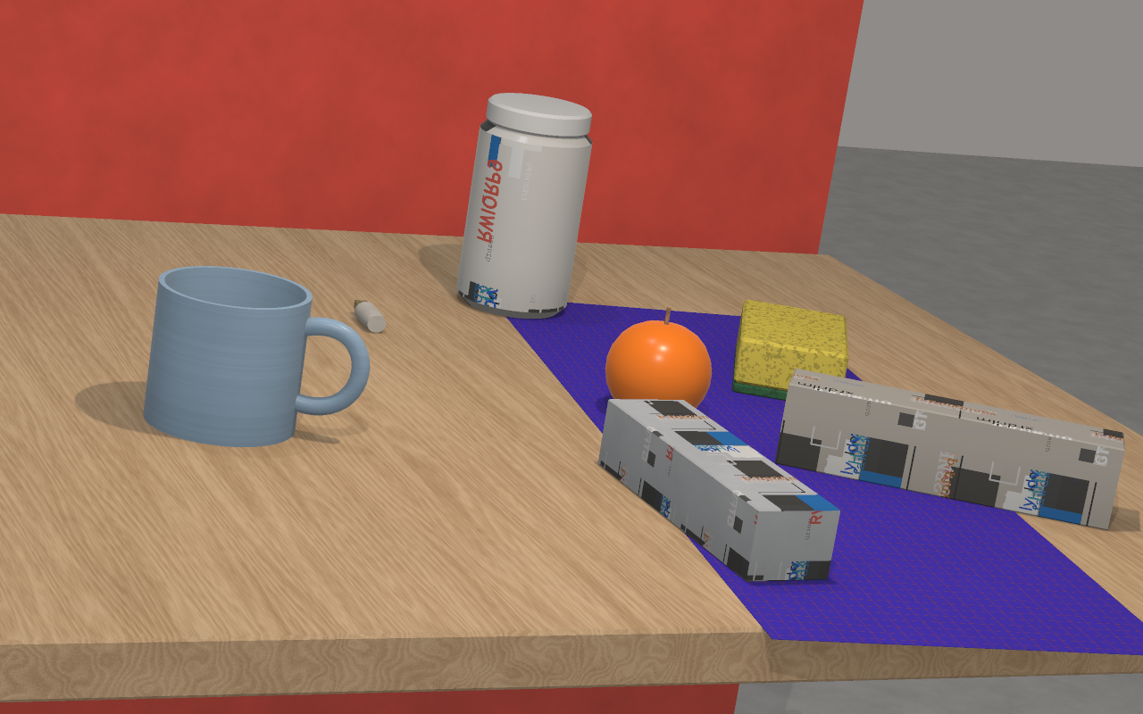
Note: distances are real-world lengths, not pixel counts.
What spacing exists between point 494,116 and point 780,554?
19.64 inches

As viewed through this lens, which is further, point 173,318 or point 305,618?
point 173,318

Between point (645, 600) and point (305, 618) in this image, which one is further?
point (645, 600)

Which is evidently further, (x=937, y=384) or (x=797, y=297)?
(x=797, y=297)

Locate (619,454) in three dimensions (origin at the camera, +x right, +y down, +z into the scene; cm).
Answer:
(2.6, 5.4, 148.8)

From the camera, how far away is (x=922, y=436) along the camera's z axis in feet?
5.065

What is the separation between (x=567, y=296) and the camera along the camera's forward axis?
1.810m

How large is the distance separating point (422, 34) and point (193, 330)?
58.9 cm

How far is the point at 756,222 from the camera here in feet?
6.974

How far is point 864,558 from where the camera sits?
142.7 centimetres

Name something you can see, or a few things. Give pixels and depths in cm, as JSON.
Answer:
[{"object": "jar", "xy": [525, 205], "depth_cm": 176.2}]

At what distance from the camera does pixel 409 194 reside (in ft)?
6.569

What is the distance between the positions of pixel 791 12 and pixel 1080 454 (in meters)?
0.648

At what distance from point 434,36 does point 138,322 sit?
422 mm

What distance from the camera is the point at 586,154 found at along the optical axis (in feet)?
5.825

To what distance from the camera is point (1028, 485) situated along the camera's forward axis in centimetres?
153.9

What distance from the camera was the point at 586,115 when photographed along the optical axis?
177.1 cm

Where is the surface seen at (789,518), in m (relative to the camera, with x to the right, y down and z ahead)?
(0.110, 0.081, 1.362)
